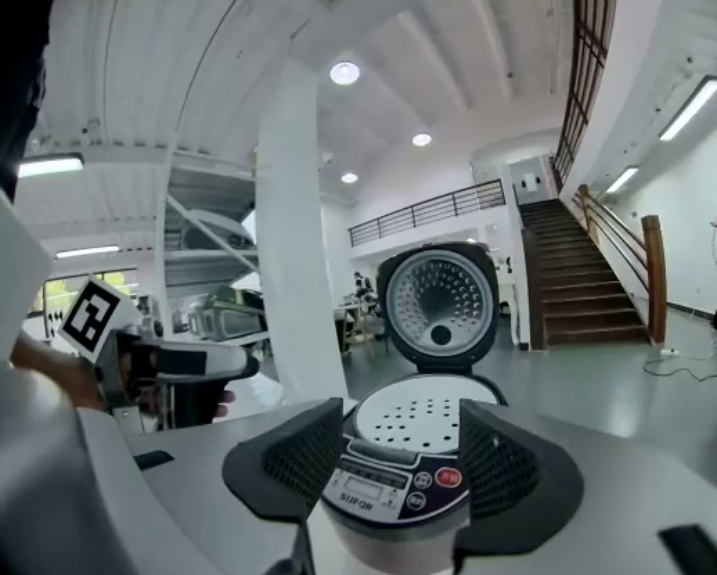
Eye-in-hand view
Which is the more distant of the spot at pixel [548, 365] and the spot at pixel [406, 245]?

the spot at pixel [406, 245]

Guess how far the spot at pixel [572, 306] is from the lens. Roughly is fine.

1.7 meters

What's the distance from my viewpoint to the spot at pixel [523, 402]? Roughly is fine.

1.1 meters

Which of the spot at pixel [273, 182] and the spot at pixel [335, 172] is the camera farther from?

the spot at pixel [335, 172]

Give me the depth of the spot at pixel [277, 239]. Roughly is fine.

0.9 meters

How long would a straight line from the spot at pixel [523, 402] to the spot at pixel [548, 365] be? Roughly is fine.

0.6 meters

